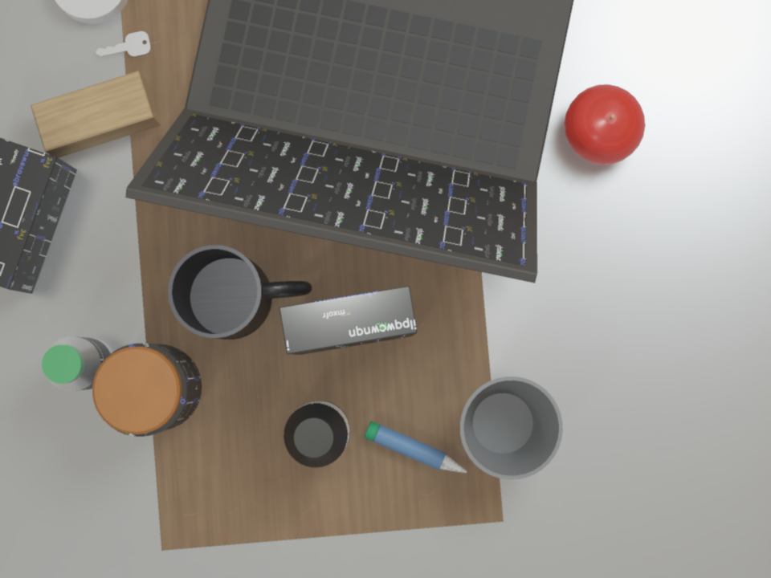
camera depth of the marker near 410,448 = 1.161 metres
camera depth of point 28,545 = 1.172 metres
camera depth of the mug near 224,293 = 1.178 metres
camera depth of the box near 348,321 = 1.001 metres
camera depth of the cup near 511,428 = 1.174 metres
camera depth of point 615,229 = 1.186 metres
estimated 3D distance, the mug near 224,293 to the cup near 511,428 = 0.266 metres
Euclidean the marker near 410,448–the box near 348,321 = 0.199 metres
